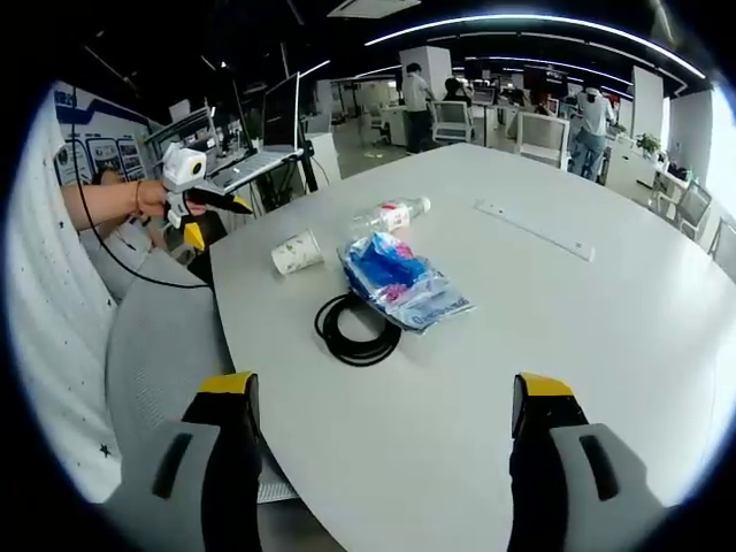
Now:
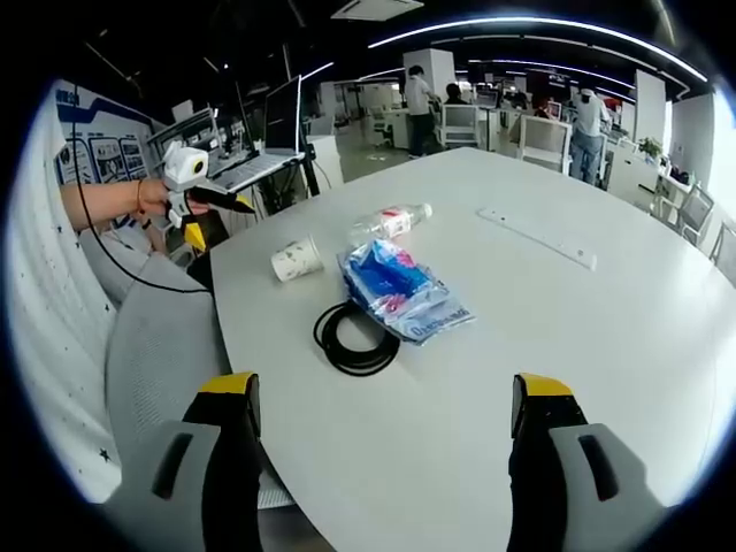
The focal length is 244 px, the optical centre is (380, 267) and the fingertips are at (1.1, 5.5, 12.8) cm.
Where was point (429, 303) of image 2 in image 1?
[430, 292]
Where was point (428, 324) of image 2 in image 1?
[429, 313]
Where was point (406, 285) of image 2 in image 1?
[407, 275]
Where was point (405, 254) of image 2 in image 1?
[404, 246]
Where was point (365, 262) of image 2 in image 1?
[365, 254]
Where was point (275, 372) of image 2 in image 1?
[277, 365]
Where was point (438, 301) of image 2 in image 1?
[439, 291]
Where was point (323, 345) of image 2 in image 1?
[324, 336]
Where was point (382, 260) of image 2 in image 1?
[382, 252]
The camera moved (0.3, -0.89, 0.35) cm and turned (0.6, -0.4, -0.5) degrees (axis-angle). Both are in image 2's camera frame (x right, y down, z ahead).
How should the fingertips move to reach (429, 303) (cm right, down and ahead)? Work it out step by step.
Match in image 1: (430, 292)
Lens distortion: small
Corrected for the turn = (430, 292) rotated by (-0.6, 0.4, 0.5) degrees = (432, 295)
Parallax in y = 295 − 303 = -8 px, too small to triangulate
Depth ≈ 28.9 cm
Right of the camera = (x − centre x) × depth / focal length = (429 − 380) × 28.9 / 244 = 5.8 cm
Down from the camera = (y − centre y) × depth / focal length = (303 − 267) × 28.9 / 244 = 4.3 cm
From the fingertips = (right, down, depth) − fingertips = (5.8, 4.3, 28.9) − (1.1, 5.5, 12.8) = (4.7, -1.2, 16.1) cm
Between the fingers? no
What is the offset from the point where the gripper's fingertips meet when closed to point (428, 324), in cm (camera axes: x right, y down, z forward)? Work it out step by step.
Match in image 1: (429, 313)
Lens distortion: small
Corrected for the turn = (429, 313) rotated by (-0.6, 0.4, 0.5) degrees = (430, 316)
Parallax in y = 316 − 324 = -8 px, too small to triangulate
Depth ≈ 27.3 cm
Right of the camera ≈ 5.5 cm
Down from the camera ≈ 6.6 cm
From the fingertips = (right, down, depth) − fingertips = (5.5, 6.6, 27.3) − (1.1, 5.5, 12.8) = (4.4, 1.1, 14.5) cm
Between the fingers? no
